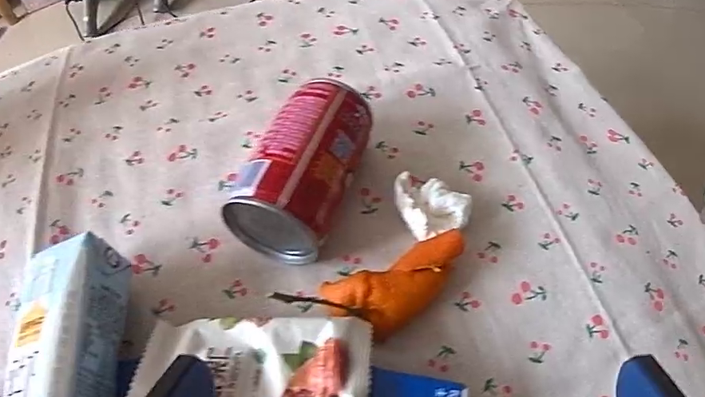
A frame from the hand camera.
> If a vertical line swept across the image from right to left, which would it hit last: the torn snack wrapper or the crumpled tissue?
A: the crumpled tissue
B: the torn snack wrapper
B
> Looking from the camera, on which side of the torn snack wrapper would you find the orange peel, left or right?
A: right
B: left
A
